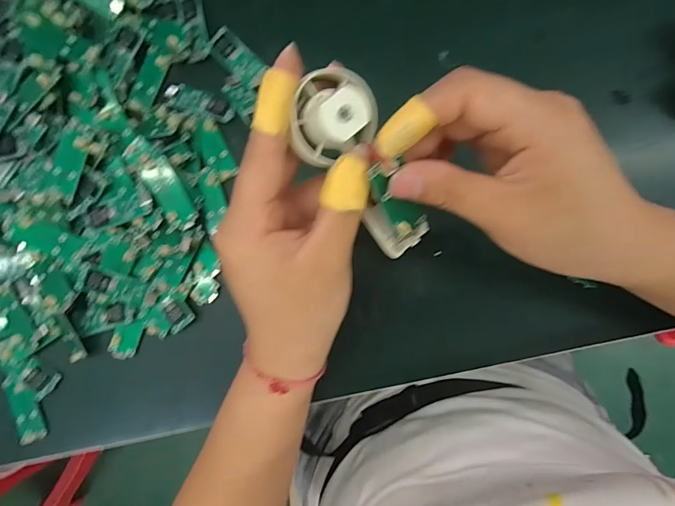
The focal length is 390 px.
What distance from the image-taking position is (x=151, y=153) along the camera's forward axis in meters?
0.27

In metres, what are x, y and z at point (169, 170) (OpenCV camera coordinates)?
(-0.116, -0.057, 0.268)

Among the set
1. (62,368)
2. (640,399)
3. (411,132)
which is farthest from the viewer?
(640,399)

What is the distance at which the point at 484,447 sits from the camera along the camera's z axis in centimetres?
26.2

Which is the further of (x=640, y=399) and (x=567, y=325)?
(x=640, y=399)

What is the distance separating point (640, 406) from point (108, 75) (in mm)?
533

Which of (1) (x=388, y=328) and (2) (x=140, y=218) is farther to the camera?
(1) (x=388, y=328)

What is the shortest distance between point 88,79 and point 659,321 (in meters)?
0.41

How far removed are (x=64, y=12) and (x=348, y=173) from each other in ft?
0.81

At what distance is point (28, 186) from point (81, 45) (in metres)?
0.10

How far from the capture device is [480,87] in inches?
5.60

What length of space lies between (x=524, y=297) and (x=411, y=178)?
185 mm

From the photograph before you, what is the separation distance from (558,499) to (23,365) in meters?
0.34

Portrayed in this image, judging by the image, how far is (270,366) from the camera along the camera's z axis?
188 mm

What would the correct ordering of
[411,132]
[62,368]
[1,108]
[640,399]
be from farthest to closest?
1. [640,399]
2. [62,368]
3. [1,108]
4. [411,132]

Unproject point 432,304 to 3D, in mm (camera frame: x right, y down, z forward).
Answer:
(78, 43, 321)

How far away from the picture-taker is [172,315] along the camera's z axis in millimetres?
276

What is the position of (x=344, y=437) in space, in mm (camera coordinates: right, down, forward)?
(7, 174, 365)

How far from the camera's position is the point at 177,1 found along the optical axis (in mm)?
283

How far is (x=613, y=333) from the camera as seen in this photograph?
0.26 m

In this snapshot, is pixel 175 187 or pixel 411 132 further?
pixel 175 187

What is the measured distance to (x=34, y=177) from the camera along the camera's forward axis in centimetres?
25.5

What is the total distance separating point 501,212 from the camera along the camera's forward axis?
0.16 meters
